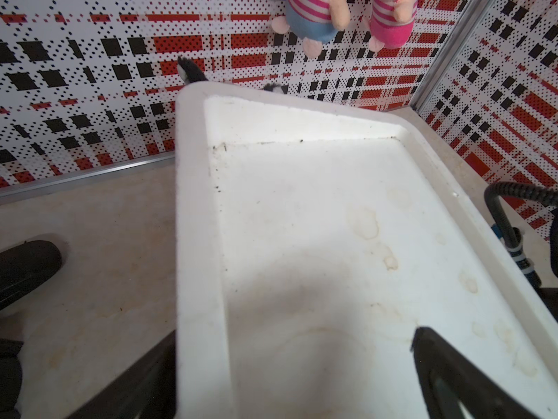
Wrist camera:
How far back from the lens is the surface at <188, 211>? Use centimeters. About 9.6 cm from the camera.
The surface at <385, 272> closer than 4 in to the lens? No.
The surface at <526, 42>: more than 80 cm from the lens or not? No.
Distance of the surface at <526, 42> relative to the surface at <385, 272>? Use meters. Approximately 0.685 m.
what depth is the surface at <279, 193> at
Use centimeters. About 13.8 cm.
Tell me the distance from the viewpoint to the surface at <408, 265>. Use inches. Looks like 5.3 in.
